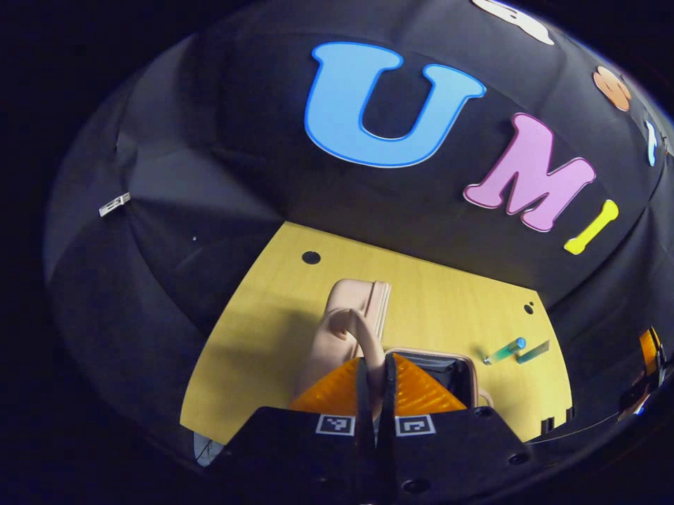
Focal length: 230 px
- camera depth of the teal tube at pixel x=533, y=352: 40 centimeters
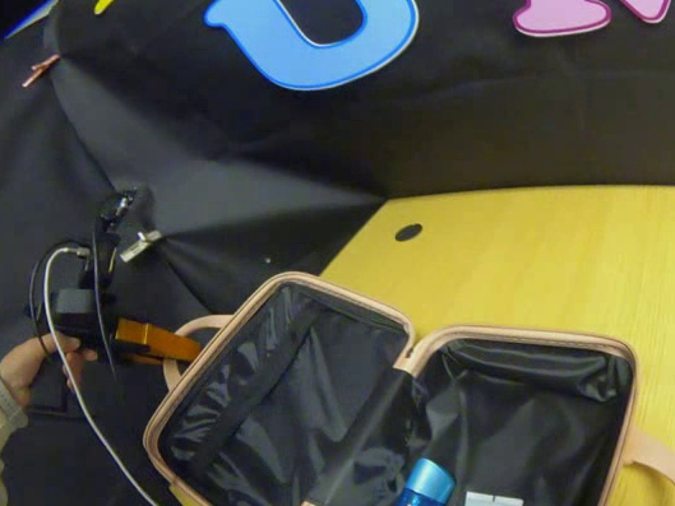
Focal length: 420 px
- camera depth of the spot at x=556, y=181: 62 centimeters
